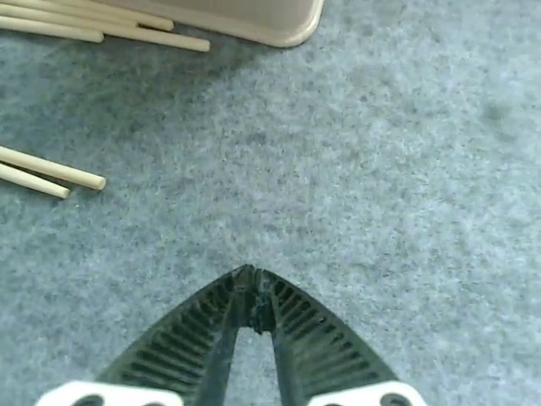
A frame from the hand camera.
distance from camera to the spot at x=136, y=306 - 147 millimeters
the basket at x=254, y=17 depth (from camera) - 177 millimeters
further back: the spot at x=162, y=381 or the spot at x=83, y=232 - the spot at x=83, y=232
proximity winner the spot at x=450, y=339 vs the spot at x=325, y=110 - the spot at x=450, y=339
